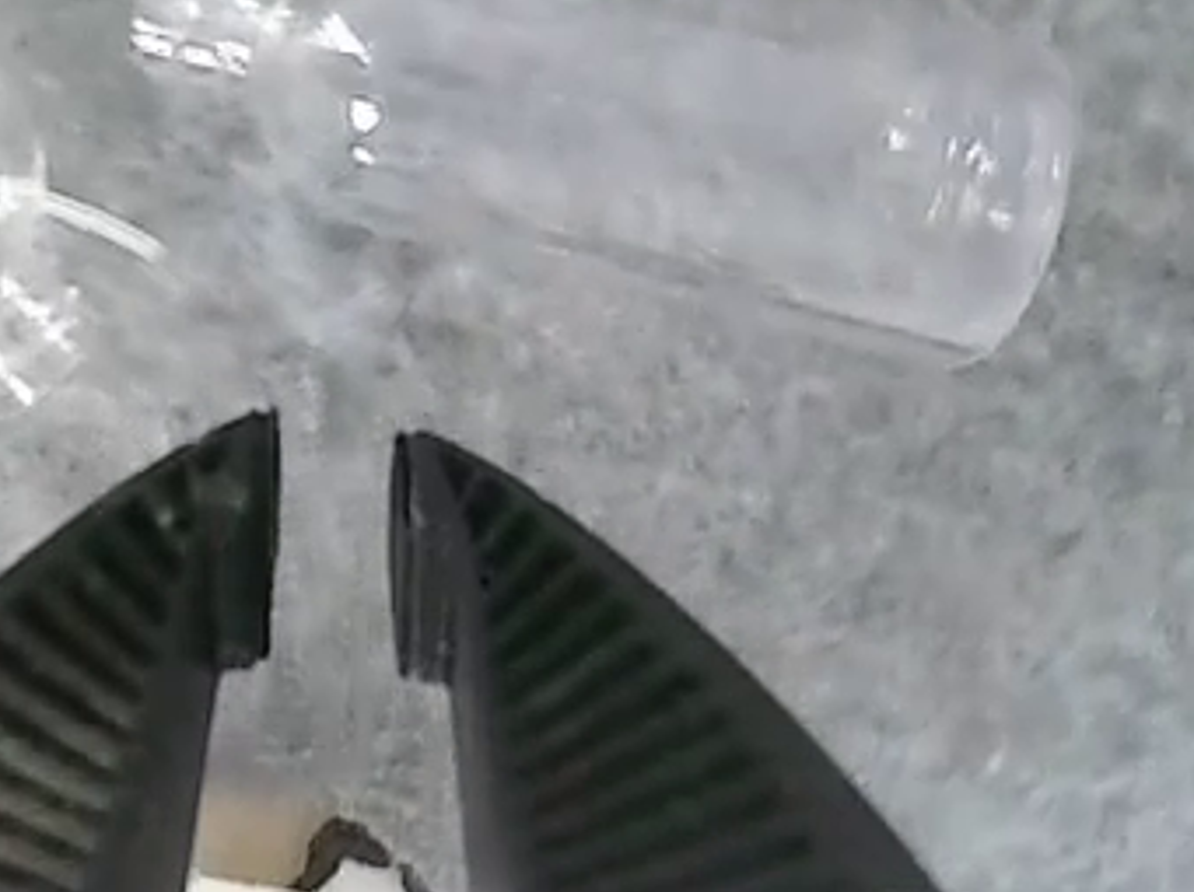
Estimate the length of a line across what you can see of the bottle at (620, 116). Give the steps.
Physical size ≈ 13.4 cm
Edge pixels: (139, 9), (1058, 214)
Size in pixels = √((1058 − 139)² + (214 − 9)²) = 942 px
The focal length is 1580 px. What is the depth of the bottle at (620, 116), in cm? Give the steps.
Distance = focal length × physical size ÷ size in pixels = 1580 × 13.4 ÷ 942 = 22.5 cm
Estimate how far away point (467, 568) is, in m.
0.116
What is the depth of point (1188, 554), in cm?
24.7
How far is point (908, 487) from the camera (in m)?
0.244
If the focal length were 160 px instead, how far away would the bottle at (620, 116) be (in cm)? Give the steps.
Distance = focal length × physical size ÷ size in pixels = 160 × 13.4 ÷ 942 = 2.3 cm
